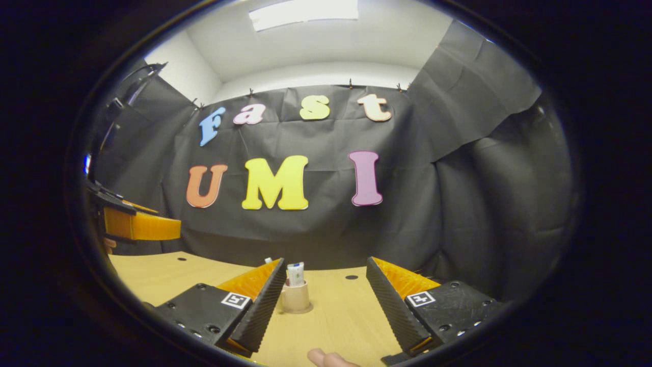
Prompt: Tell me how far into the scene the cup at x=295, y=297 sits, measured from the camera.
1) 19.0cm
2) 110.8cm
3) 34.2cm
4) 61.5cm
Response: 3

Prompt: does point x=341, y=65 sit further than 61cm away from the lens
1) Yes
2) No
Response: 1

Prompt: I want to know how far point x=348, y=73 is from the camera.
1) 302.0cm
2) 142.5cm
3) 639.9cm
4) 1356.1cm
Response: 2

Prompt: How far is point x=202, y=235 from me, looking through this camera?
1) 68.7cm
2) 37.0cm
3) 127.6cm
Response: 1

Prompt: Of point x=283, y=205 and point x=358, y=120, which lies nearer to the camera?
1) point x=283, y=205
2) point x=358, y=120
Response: 1

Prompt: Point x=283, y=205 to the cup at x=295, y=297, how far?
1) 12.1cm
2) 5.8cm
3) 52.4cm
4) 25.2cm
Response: 3

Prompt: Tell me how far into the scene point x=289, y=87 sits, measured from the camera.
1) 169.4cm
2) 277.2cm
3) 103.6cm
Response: 3

